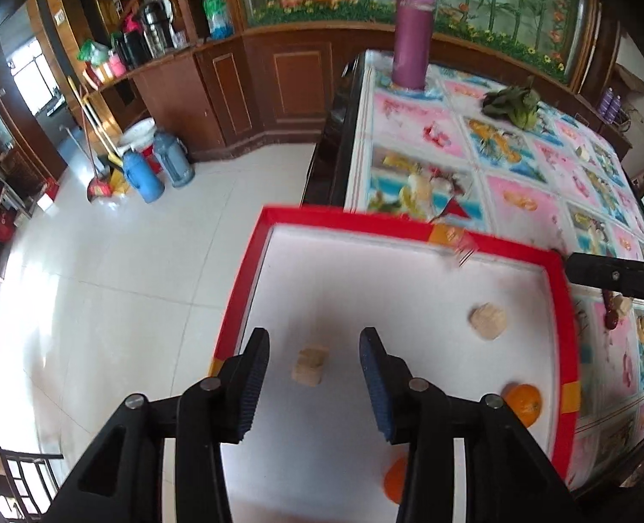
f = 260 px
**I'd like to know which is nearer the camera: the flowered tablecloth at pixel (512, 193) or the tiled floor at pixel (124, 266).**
It looks like the flowered tablecloth is nearer.

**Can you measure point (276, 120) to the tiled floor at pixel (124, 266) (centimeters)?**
About 115.6 centimeters apart.

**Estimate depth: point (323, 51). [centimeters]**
I'd estimate 93.3 centimeters.

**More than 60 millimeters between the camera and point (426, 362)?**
Yes.

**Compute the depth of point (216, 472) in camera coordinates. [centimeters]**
4.3 centimeters from the camera.

